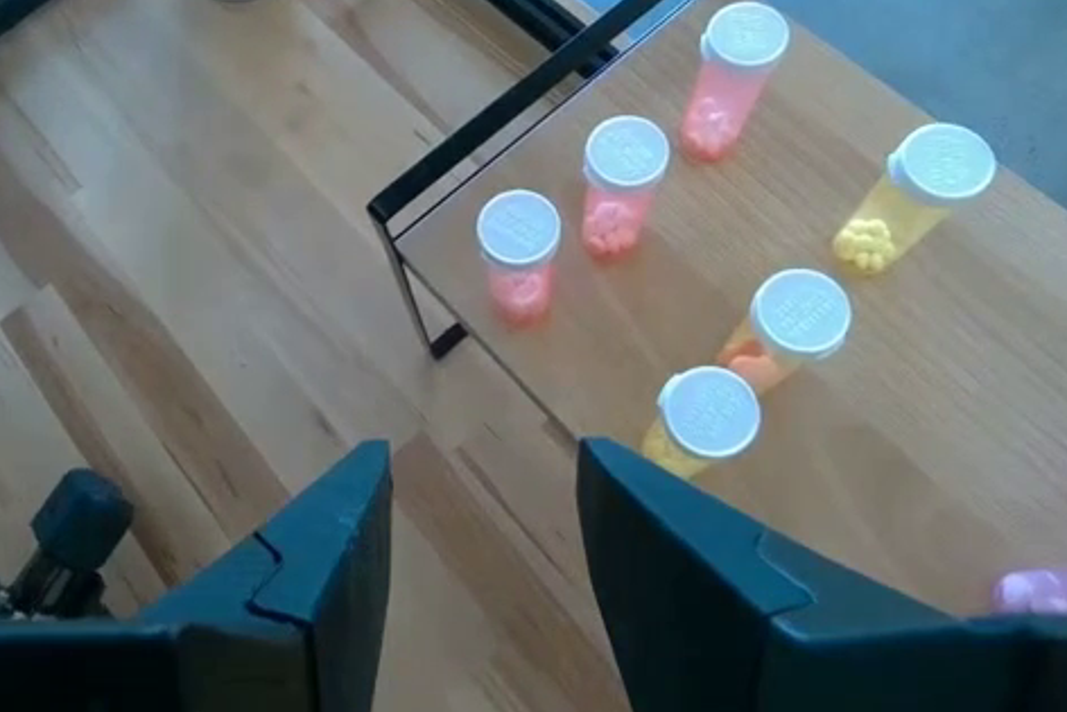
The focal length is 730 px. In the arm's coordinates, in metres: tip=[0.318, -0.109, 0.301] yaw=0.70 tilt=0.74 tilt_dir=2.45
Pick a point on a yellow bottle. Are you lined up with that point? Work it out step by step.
Yellow bottle: at (937, 179)
Going straight down, the gripper lands at: (541, 582)
Offset right in the picture ≈ 0.130 m
Offset up in the picture ≈ 0.106 m
Picture right, in the arm's axes = (cos(yaw), sin(yaw)) = (cos(0.70), sin(0.70)) = (0.765, 0.644)
Picture up, in the arm's axes = (-sin(yaw), cos(yaw)) = (-0.644, 0.765)
Move = offset right × picture right + offset up × picture up = 0.130 × (0.765, 0.644) + 0.106 × (-0.644, 0.765) = (0.031, 0.165) m
Goal = tip + move = (0.318, -0.109) + (0.031, 0.165) = (0.349, 0.056) m
Length of the move = √(0.031² + 0.165²) = 0.168 m
Lined up (within 0.02 m)? 0.168 ≥ 0.02, so no
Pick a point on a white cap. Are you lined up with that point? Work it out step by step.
White cap: at (706, 401)
Going straight down, the gripper lands at: (541, 582)
Offset right in the picture ≈ 0.053 m
Offset up in the picture ≈ 0.038 m
Picture right, in the arm's axes = (cos(yaw), sin(yaw)) = (cos(0.70), sin(0.70)) = (0.765, 0.644)
Picture up, in the arm's axes = (-sin(yaw), cos(yaw)) = (-0.644, 0.765)
Move = offset right × picture right + offset up × picture up = 0.053 × (0.765, 0.644) + 0.038 × (-0.644, 0.765) = (0.016, 0.063) m
Goal = tip + move = (0.318, -0.109) + (0.016, 0.063) = (0.334, -0.046) m
Length of the move = √(0.016² + 0.063²) = 0.065 m
Lined up (within 0.02 m)? 0.065 ≥ 0.02, so no
